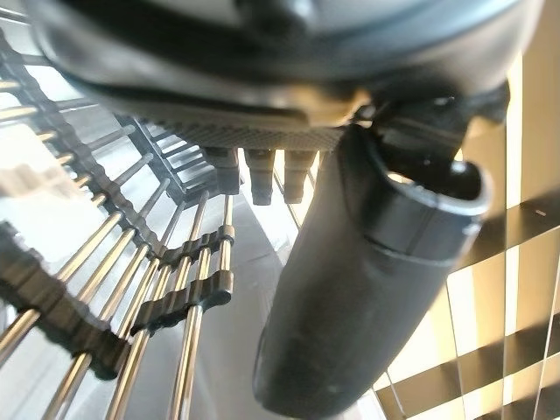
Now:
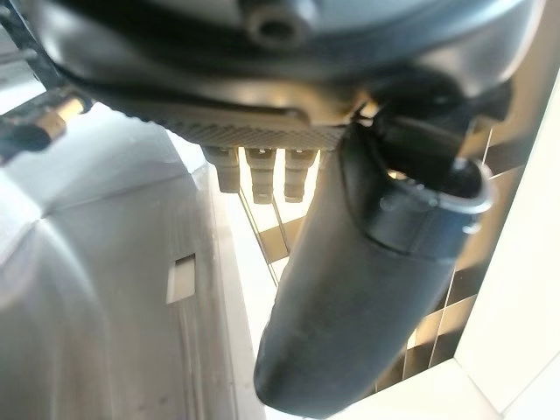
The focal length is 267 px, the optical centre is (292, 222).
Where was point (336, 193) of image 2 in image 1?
on the gripper
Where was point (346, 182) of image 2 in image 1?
on the gripper
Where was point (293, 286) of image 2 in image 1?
on the gripper
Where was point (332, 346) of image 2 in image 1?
on the gripper
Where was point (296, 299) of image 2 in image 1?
on the gripper
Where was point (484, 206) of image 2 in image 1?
on the gripper
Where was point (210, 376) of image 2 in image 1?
out of view
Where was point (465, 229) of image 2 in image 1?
on the gripper
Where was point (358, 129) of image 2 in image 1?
on the gripper
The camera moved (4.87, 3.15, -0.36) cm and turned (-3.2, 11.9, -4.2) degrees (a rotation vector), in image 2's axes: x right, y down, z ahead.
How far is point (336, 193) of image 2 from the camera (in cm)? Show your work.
Match in image 1: it moves with the camera, so can't triangulate
Estimated depth: about 5.3 cm
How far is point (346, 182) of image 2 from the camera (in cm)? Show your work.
Match in image 1: it moves with the camera, so can't triangulate
Estimated depth: about 5.1 cm
